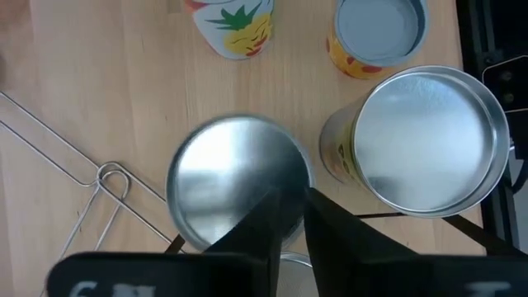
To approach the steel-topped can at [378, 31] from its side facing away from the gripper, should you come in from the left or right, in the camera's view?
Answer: Right.
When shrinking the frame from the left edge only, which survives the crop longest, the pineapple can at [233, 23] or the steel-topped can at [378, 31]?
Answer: The steel-topped can.
